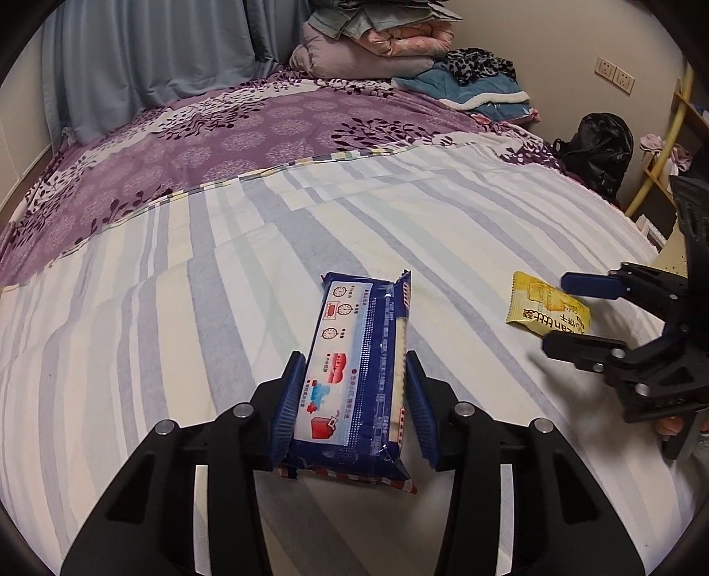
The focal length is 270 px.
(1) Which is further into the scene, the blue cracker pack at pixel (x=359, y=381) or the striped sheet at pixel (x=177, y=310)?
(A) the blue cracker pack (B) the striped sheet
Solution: (B) the striped sheet
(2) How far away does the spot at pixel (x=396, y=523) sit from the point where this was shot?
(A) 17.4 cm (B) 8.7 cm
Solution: (B) 8.7 cm
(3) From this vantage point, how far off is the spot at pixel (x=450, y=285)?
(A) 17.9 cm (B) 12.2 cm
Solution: (A) 17.9 cm
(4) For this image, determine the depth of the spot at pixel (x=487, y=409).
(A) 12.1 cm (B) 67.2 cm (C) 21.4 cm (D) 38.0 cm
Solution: (A) 12.1 cm
